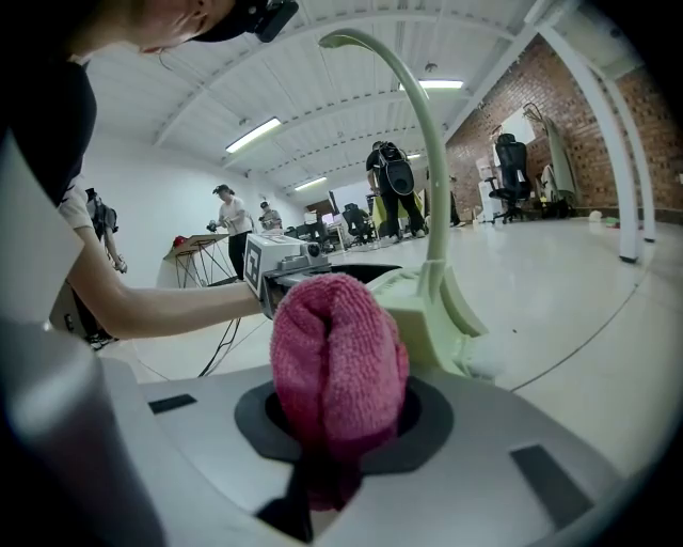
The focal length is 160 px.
* **the spot at pixel 206,259-to-spot at pixel 364,138 depth gap (cm):** 130
* **estimated 3D distance, the spot at pixel 364,138 to the spot at pixel 210,186 (cm):** 407
* **distance camera to the spot at pixel 199,239 (cm):** 161
* **the spot at pixel 356,139 depth (cm):** 369
